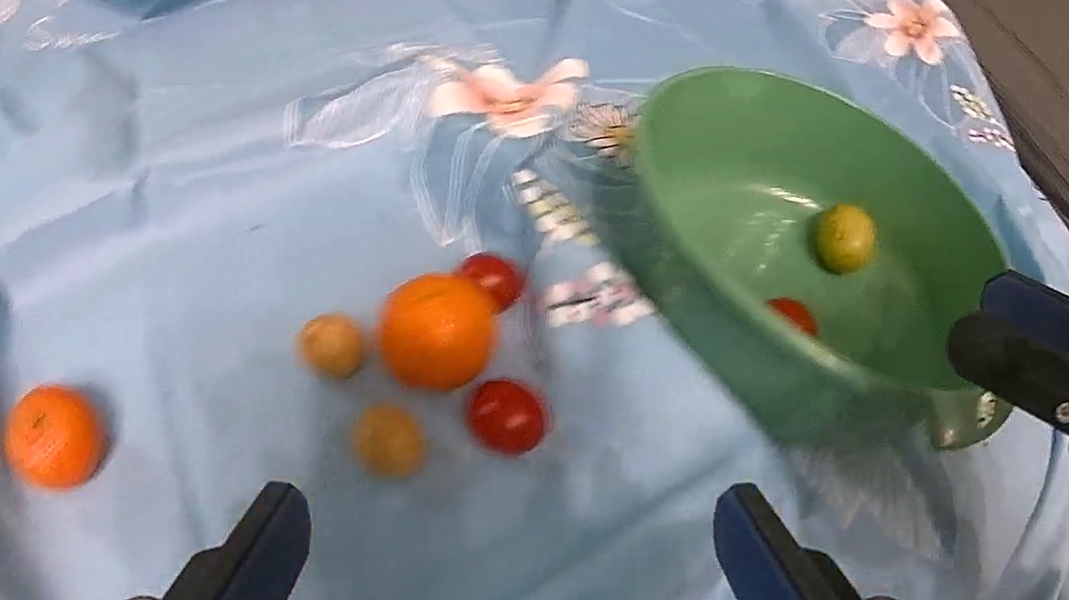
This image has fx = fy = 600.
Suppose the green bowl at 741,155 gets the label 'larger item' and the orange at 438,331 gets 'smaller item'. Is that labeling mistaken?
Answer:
no
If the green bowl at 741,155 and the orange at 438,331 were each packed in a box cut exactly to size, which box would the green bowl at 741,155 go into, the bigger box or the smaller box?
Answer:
the bigger box
